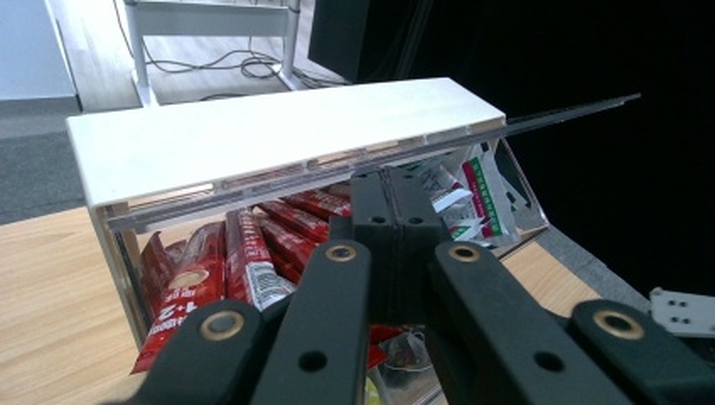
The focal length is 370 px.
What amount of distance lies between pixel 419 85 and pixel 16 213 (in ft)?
4.433

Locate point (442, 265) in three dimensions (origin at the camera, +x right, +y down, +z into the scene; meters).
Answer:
(0.017, 0.013, 0.073)

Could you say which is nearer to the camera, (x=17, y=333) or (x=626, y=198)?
(x=17, y=333)

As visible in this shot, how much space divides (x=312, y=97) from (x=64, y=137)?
158.1 cm

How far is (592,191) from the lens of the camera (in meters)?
1.191

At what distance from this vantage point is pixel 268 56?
7.559ft

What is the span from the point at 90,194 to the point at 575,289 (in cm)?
59.0

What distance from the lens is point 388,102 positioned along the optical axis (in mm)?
254

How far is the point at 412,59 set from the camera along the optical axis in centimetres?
159.5

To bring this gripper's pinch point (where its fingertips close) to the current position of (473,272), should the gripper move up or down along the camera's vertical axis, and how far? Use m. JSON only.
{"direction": "down", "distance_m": 0.018}

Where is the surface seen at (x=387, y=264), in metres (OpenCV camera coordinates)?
(0.007, 0.015, 0.090)

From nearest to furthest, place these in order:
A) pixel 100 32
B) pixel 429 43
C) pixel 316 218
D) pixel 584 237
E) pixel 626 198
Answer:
pixel 316 218, pixel 626 198, pixel 584 237, pixel 429 43, pixel 100 32

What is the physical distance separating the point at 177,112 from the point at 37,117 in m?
1.709

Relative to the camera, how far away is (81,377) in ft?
1.008

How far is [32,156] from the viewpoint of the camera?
4.163ft

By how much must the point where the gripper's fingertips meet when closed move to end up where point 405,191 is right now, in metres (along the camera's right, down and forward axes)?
(0.009, 0.001, 0.001)

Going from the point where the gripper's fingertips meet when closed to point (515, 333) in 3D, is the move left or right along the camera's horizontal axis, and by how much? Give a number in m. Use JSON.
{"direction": "right", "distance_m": 0.019}

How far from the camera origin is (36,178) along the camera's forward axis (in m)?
1.206

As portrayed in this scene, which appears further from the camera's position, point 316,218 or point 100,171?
point 316,218

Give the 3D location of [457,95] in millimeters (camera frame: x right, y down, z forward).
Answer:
(80, -86, 291)

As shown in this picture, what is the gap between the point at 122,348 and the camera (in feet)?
1.083

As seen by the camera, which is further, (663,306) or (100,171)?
(663,306)

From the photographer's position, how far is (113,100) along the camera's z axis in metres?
1.611

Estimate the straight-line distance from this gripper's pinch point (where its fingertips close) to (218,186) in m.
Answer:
0.086

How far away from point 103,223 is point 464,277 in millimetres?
135

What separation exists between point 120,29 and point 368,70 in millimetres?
1503

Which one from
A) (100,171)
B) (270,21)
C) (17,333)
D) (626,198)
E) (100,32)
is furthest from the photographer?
(100,32)
